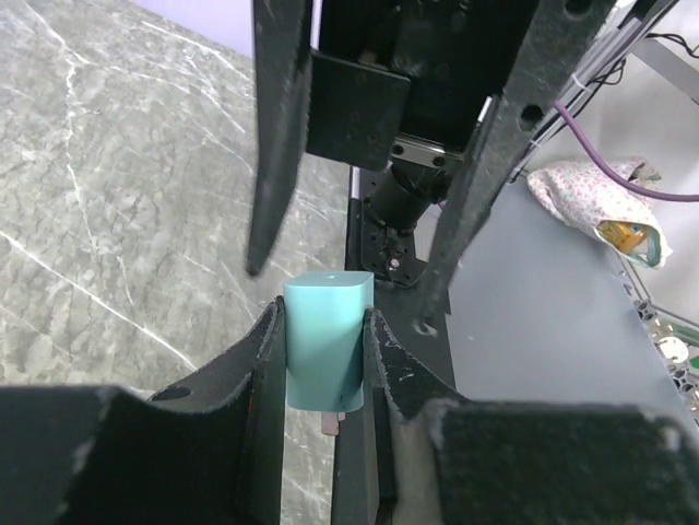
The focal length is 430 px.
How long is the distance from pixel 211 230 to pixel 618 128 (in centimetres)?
80.5

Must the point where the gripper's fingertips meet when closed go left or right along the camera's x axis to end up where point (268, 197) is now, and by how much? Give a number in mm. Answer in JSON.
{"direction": "left", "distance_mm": 22}

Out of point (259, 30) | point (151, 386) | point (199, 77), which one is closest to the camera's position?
point (259, 30)

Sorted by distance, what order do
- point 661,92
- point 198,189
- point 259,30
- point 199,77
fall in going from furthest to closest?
point 661,92, point 199,77, point 198,189, point 259,30

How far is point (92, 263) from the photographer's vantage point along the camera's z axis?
320 mm

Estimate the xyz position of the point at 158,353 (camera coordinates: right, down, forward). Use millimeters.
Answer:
(-134, 62, 300)

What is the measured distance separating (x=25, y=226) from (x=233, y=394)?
1.085ft

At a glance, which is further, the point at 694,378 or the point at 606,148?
the point at 606,148

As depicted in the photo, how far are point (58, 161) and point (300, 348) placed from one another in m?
0.369

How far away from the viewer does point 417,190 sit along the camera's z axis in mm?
458

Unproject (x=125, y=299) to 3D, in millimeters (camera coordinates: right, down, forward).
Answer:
(-165, 25, 315)

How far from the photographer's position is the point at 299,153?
16.1cm

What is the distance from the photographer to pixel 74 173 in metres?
0.364

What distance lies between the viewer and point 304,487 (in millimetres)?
73

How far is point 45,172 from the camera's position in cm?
35.1

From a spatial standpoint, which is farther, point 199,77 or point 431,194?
point 199,77

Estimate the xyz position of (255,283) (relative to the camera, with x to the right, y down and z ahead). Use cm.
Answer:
(-8.2, 1.6, 37.6)

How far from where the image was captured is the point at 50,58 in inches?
17.24

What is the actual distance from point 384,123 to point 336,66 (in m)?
0.031

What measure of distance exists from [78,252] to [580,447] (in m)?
0.364

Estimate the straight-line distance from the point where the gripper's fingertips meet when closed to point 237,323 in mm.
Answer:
214

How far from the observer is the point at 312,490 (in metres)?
0.077

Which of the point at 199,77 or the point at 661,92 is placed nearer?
the point at 199,77

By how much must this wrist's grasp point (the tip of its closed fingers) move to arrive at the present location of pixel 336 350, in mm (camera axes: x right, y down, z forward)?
(3, 2, -48)

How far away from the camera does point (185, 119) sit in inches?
18.61

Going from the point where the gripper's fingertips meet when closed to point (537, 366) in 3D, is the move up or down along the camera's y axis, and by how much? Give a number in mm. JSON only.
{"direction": "down", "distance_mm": 95}

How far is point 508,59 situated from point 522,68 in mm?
20
